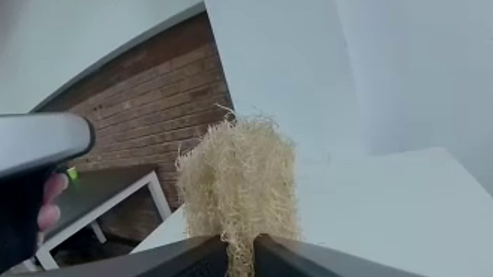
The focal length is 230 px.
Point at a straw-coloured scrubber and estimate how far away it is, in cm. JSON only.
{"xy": [239, 178], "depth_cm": 10.7}
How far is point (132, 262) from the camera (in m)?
0.070
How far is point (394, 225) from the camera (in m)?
0.363
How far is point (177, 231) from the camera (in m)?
0.529
